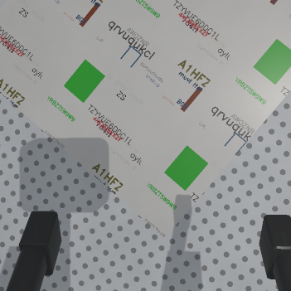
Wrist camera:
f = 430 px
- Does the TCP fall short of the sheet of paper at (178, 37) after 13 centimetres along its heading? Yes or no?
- Yes.
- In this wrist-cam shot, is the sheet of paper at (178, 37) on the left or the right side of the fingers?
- Right.
